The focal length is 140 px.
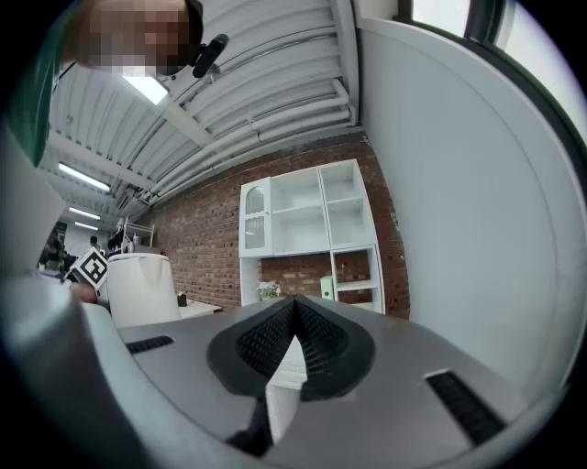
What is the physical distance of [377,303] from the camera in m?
0.771

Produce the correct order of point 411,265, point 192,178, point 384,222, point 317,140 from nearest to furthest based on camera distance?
point 411,265, point 384,222, point 317,140, point 192,178

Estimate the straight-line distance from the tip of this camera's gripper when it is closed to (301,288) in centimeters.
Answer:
117.7

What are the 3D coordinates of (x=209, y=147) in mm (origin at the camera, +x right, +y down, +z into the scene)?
(-1042, -998, 1375)

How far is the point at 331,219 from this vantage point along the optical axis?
1163 millimetres

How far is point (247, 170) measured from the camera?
5.573 feet

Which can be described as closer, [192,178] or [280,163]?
[280,163]

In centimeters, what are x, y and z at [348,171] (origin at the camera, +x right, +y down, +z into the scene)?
(44.8, -48.4, 107.2)

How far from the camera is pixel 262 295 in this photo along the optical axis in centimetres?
97.3

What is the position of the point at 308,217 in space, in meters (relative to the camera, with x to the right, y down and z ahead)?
(0.115, -0.104, 1.213)

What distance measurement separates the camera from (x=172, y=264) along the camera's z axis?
1792mm

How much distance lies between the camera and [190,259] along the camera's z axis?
65.85 inches

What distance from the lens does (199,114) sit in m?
1.271

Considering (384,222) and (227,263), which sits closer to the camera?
(384,222)

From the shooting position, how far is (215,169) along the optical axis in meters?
1.856

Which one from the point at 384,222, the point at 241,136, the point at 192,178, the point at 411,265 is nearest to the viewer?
the point at 411,265

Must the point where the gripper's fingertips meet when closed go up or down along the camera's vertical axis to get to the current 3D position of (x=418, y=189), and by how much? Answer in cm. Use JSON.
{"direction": "up", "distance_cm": 30.6}

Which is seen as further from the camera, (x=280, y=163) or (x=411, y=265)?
(x=280, y=163)

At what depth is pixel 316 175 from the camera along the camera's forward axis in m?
1.121

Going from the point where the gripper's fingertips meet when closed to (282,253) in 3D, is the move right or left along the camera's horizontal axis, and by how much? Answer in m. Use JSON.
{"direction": "left", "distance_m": 0.083}

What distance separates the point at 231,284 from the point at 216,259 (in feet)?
1.207

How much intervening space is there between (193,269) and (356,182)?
2.196m

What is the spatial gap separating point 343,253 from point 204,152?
1.936 metres

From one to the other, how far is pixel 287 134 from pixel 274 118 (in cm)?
29.5

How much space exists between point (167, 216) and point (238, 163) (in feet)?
6.150

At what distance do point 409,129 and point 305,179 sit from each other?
33.78 inches

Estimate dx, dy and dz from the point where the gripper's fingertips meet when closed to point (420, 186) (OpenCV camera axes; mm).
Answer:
(769, -315, 549)
